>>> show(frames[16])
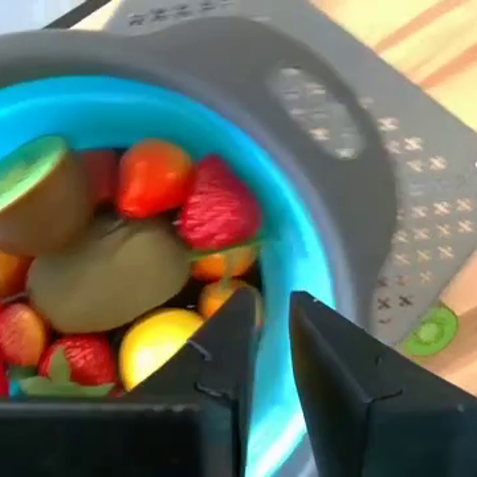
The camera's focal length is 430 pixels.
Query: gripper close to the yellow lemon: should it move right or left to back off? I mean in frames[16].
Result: Right
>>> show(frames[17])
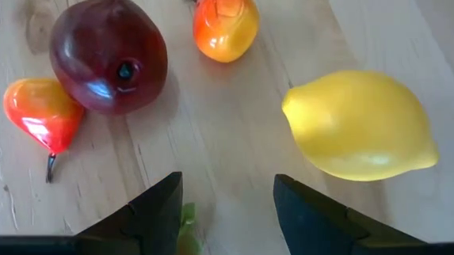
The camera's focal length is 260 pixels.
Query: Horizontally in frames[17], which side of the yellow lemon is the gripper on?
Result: Left
